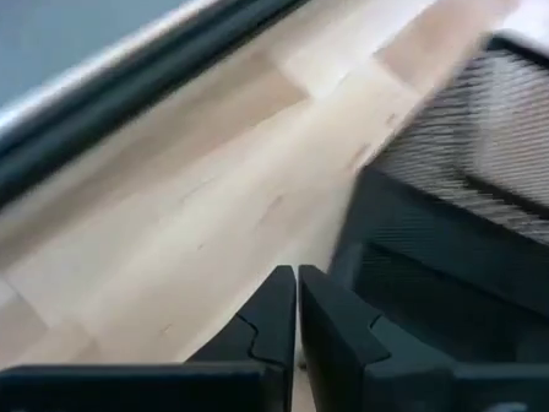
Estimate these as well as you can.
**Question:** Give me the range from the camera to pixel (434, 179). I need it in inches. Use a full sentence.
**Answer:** In this image, the depth of pixel (434, 179) is roughly 8.6 inches.

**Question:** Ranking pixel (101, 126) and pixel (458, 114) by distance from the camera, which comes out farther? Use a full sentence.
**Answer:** Of pixel (101, 126) and pixel (458, 114), the more remote from the camera is pixel (458, 114).

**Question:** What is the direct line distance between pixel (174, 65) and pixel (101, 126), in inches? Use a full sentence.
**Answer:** Going straight from pixel (174, 65) to pixel (101, 126) covers 1.8 inches.

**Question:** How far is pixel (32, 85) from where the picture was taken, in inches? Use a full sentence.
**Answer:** From the viewpoint of this photo, pixel (32, 85) is 7.2 inches away.

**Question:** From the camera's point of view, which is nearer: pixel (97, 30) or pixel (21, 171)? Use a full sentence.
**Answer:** Weighing pixel (97, 30) against pixel (21, 171) for camera distance, the nearer is pixel (21, 171).

